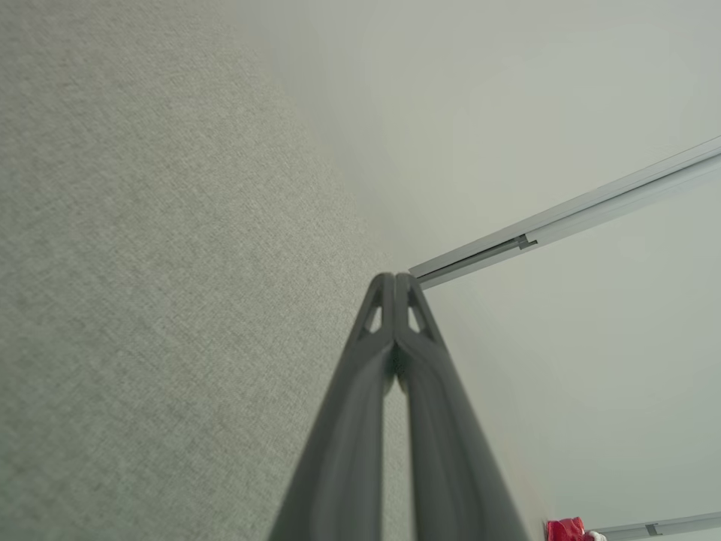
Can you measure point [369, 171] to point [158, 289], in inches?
Approximately 22 in
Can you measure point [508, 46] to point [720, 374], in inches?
Approximately 33 in
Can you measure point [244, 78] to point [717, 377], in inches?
Approximately 41 in
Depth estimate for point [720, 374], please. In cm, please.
Approximately 71 cm
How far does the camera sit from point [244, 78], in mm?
Approximately 313 mm
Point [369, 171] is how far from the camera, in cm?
Approximately 70 cm
